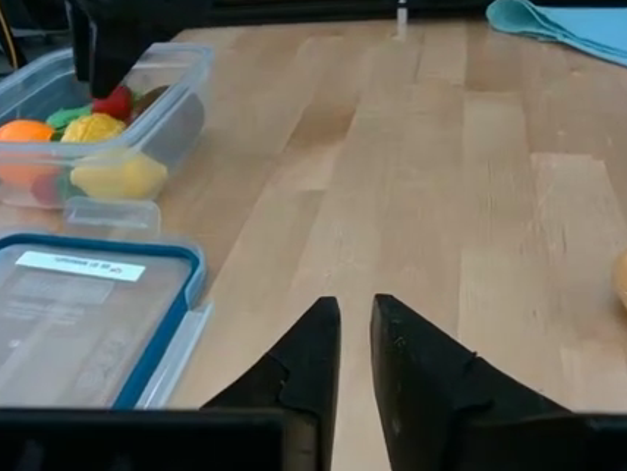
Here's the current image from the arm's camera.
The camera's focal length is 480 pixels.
Question: Nearer to camera: the lid at pixel (18, 322), or the spot at (491, 153)? Answer in a sentence.
Answer: It looks like the lid at pixel (18, 322) is nearer.

Question: Depth to the spot at (28, 37), please. Answer in a sentence.
Answer: I'd estimate 132.6 inches.

Question: I'd like to know how much farther the spot at (306, 107) is than the spot at (280, 314) from where the camera is. Tell me briefly.
Answer: About 7.1 inches further away.

Question: What's the depth of the spot at (287, 363) in this frame? Answer in a sentence.
Answer: I'd estimate 2.9 inches.

Question: What is the true 3D distance from the lid at pixel (18, 322) to the spot at (491, 153)? Tell me briefly.
Answer: Around 13.1 inches, point to point.

Question: Give me the depth of the spot at (84, 426). Answer in a sentence.
Answer: The camera is 1.4 inches from the spot at (84, 426).

